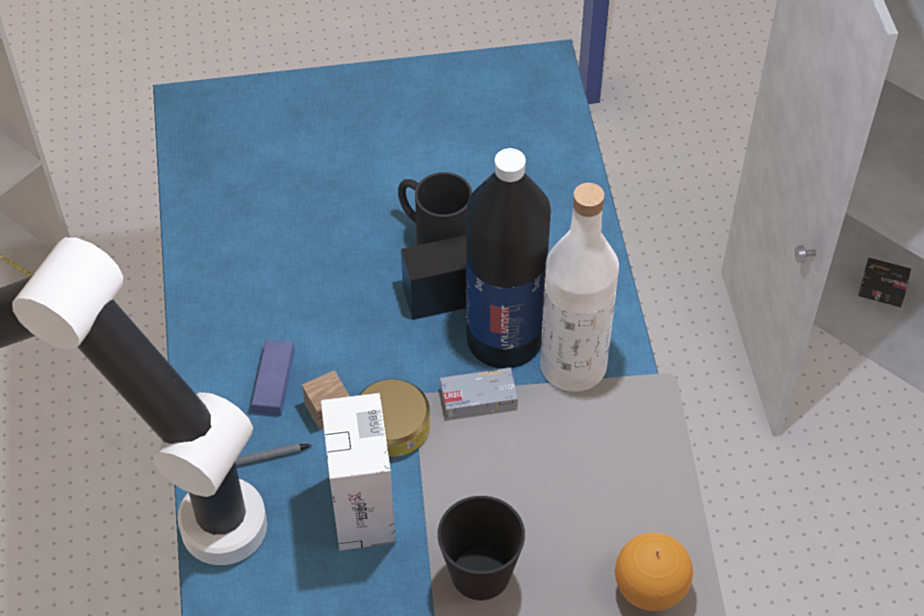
Could you estimate how far point x=529, y=321 is from the camera? Answer: 1.83 m
Depth reading at the box at pixel x=478, y=393? Answer: 1.84 m
I want the one farther from the camera, the bottle at pixel x=579, y=298 or point x=3, y=513. Answer: Point x=3, y=513
